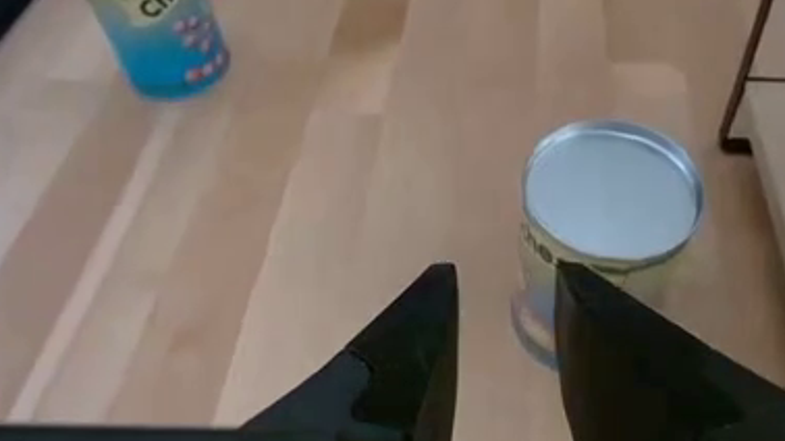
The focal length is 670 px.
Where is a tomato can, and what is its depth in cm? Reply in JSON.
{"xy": [611, 177], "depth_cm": 25.6}
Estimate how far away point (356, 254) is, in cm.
34.9
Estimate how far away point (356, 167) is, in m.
0.387
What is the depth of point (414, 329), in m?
0.079
